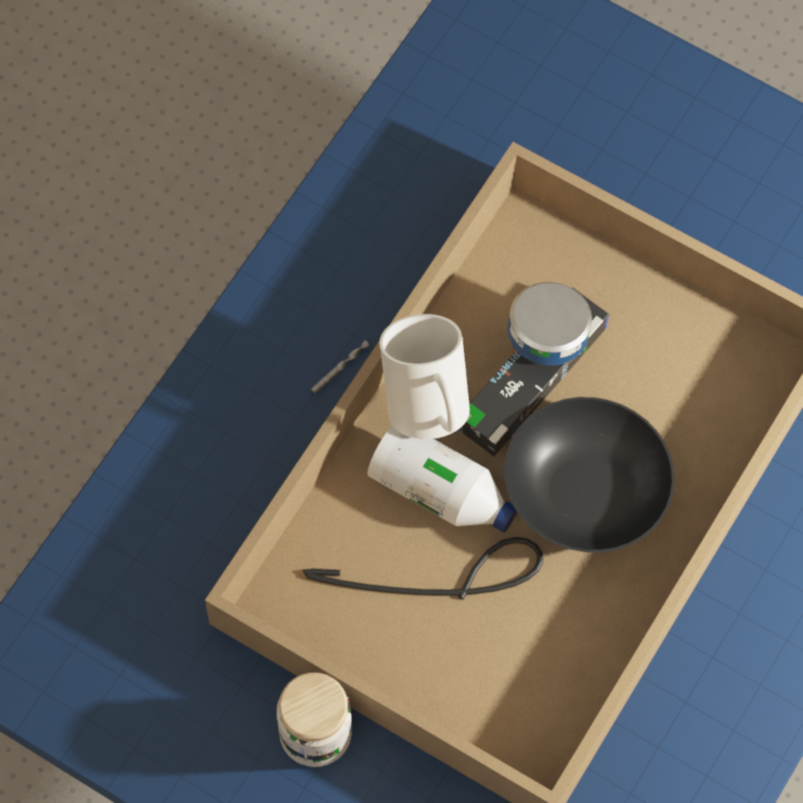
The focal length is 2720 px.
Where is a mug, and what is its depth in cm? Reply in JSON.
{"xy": [425, 376], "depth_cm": 269.0}
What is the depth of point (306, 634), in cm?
274.0
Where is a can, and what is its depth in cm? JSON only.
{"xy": [549, 324], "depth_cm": 279.0}
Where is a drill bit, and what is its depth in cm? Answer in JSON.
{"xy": [337, 368], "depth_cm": 285.0}
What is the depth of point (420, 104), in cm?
298.2
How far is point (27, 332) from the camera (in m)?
3.870
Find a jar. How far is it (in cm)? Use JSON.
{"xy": [314, 719], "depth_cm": 260.6}
